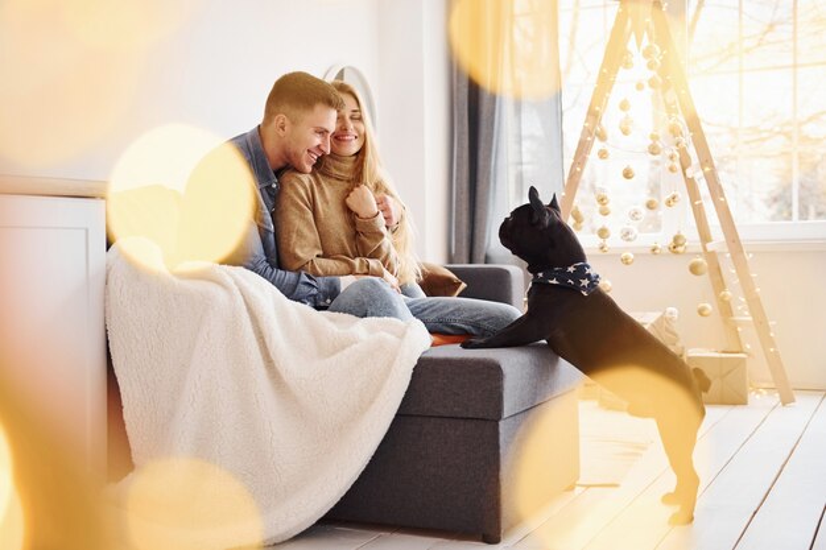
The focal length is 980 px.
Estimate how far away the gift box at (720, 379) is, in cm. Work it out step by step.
Endpoints: (686, 359), (747, 359)
Physical size ~ 24.2 cm
Apparent size = 747 - 686 = 61 px
Distance = focal length * physical size / apparent size = 980 * 24.2 / 61 = 388.8 cm
